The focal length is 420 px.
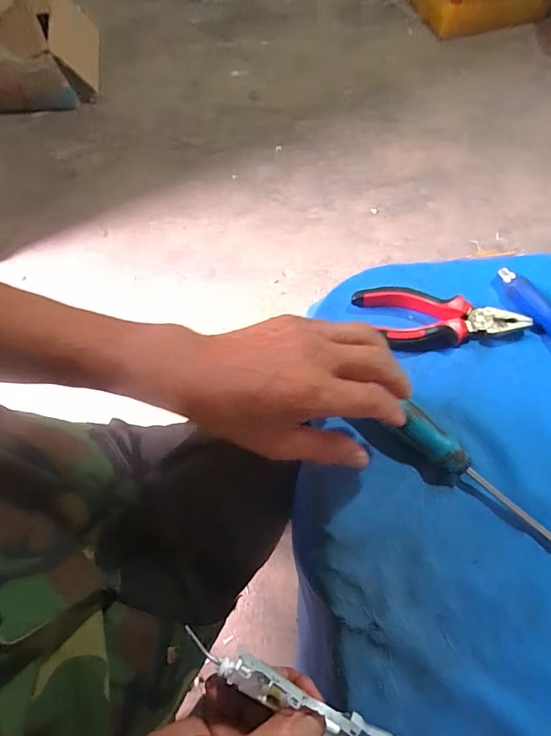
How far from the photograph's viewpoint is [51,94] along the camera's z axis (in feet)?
4.67

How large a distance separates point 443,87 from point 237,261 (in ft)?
2.98

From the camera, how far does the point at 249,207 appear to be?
4.328 feet

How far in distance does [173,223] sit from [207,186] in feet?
0.54

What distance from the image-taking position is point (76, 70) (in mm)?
1448

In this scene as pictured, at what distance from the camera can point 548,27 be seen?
158.7 centimetres

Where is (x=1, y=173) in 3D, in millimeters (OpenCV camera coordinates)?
(-789, -539, 1408)

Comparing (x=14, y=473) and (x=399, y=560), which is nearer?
(x=399, y=560)

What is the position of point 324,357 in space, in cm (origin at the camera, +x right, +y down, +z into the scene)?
(3.1, -0.3, 25.7)

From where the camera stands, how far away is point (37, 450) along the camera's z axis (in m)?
0.40

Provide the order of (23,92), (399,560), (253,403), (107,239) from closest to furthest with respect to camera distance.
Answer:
1. (253,403)
2. (399,560)
3. (107,239)
4. (23,92)

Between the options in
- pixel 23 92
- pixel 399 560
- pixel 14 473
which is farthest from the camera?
pixel 23 92

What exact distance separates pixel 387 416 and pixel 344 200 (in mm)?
1166

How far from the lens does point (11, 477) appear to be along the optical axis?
0.36 meters

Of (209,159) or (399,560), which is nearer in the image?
(399,560)

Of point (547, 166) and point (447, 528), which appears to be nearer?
point (447, 528)

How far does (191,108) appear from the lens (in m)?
1.49

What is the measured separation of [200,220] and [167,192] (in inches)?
5.97

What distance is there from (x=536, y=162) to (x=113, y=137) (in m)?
1.27

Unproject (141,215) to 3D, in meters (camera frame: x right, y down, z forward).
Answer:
(-0.363, -0.401, 1.292)

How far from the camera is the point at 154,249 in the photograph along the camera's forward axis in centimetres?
124.9

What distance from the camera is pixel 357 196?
1323 mm

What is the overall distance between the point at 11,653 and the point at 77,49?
1.64 meters
